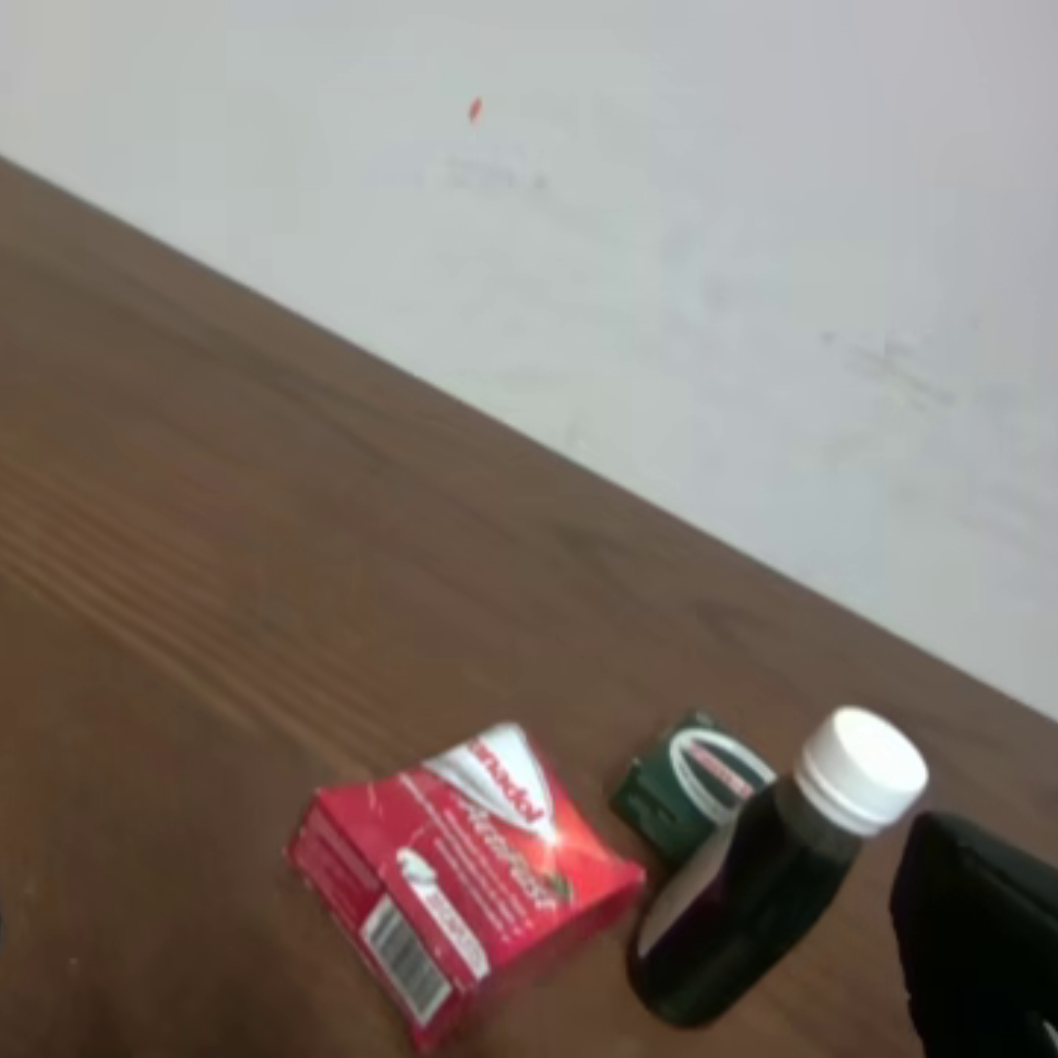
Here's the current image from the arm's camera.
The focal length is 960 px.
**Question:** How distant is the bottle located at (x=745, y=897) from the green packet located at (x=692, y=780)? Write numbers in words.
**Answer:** nine centimetres

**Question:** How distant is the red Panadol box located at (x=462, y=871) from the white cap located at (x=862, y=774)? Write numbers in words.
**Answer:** eleven centimetres

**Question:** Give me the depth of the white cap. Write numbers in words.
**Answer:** twenty-six centimetres

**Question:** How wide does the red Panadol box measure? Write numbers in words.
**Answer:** eight centimetres

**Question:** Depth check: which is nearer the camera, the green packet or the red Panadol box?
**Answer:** the red Panadol box

